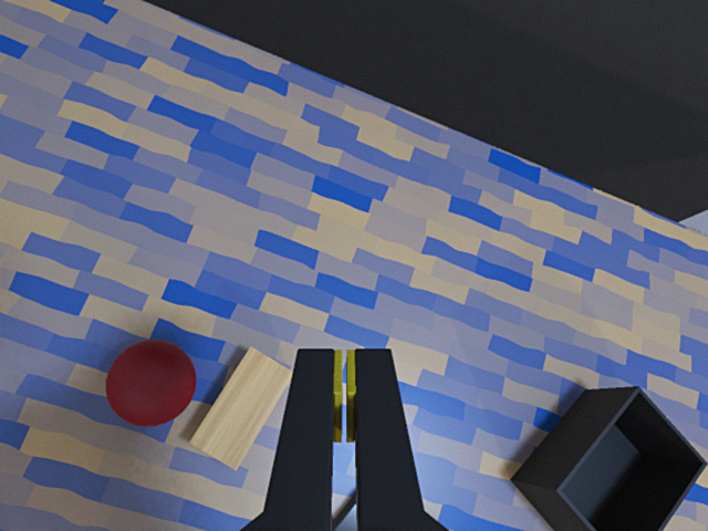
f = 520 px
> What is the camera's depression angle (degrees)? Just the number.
70
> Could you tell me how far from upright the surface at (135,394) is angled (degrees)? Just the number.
68
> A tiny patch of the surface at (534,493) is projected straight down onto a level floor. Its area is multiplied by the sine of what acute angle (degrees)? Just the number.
0
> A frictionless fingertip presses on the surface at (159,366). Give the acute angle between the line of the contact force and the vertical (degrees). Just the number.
23
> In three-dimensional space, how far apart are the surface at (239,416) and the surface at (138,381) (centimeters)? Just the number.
5
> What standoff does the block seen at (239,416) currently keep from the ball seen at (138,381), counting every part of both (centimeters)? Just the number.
1
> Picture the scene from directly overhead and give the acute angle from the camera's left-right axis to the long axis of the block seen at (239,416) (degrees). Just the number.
60
